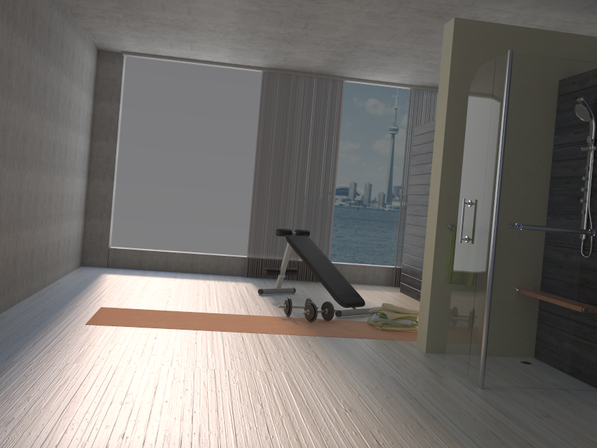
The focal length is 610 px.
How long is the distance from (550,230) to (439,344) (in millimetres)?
1294

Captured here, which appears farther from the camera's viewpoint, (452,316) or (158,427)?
(452,316)

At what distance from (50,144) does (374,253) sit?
33.0 m

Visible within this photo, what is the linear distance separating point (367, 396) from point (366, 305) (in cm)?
319

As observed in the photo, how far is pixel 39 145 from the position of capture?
534cm

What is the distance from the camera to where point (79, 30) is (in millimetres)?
6533

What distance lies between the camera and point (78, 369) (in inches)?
135

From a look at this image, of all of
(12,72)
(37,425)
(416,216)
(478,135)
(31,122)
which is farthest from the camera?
(416,216)

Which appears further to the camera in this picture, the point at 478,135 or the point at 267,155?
the point at 267,155

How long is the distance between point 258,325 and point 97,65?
14.7 feet

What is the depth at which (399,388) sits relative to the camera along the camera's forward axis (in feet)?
11.8

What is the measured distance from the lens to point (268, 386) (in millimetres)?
3423

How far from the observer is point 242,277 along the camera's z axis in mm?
8029

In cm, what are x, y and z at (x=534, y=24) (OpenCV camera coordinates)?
(207, -174, 528)

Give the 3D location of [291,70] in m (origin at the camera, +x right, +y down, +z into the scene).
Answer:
(-0.09, -2.01, 7.94)

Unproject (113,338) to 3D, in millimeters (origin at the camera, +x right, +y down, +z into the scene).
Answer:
(-1275, 793, 4201)

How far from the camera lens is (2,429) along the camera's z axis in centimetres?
254

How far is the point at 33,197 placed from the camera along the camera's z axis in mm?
5294

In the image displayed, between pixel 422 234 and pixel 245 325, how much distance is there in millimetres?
3028

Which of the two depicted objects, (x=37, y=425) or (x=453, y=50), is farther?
(x=453, y=50)

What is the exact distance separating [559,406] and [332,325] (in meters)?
2.18

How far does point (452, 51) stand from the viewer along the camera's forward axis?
4494mm

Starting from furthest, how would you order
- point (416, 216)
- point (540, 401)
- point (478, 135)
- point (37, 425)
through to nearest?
1. point (416, 216)
2. point (478, 135)
3. point (540, 401)
4. point (37, 425)
